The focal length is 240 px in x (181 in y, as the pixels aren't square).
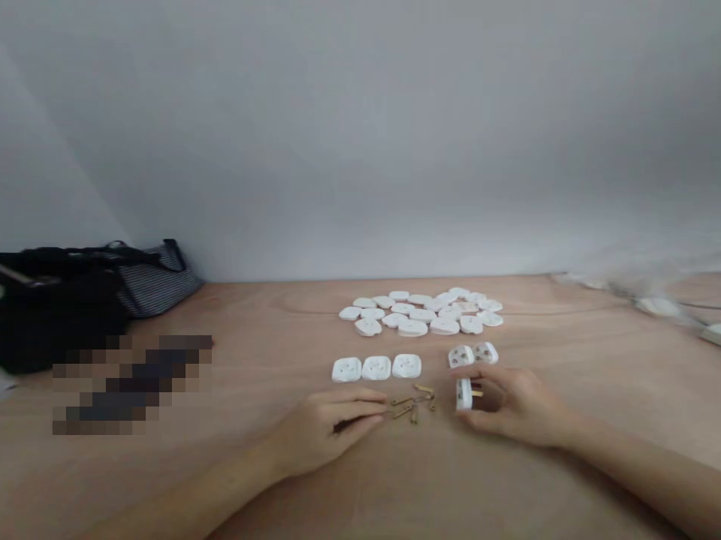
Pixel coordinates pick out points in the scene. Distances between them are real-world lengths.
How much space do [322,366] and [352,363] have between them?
44mm

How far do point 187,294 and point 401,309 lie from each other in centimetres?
54.5

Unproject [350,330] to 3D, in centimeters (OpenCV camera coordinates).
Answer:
(-1.5, 14.3, 44.0)

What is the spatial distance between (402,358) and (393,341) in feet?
0.160

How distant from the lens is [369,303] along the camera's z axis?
0.531 meters

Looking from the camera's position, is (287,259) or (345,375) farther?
(287,259)

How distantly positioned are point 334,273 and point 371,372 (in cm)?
70.3

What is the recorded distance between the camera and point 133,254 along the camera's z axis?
0.584 meters

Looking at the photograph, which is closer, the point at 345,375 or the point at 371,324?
the point at 345,375

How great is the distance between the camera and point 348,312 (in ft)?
1.650

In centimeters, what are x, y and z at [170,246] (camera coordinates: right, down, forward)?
(-46.7, -7.8, 72.3)

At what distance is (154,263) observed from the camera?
0.620 m

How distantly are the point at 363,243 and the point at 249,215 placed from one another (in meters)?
0.465

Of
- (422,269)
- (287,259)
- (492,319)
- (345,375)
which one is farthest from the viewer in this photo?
(287,259)

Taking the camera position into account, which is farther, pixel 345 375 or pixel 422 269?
pixel 422 269

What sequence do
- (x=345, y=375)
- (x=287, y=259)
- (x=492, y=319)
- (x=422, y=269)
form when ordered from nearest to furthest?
(x=345, y=375) → (x=492, y=319) → (x=422, y=269) → (x=287, y=259)

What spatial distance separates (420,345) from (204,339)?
1.184 ft

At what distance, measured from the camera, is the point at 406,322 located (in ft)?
1.411

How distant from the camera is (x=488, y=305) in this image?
18.40 inches

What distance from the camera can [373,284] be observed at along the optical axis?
635mm

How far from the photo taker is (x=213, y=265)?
3.698ft

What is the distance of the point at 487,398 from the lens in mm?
234

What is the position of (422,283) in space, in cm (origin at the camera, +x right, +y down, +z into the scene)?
(15.9, 4.7, 60.7)
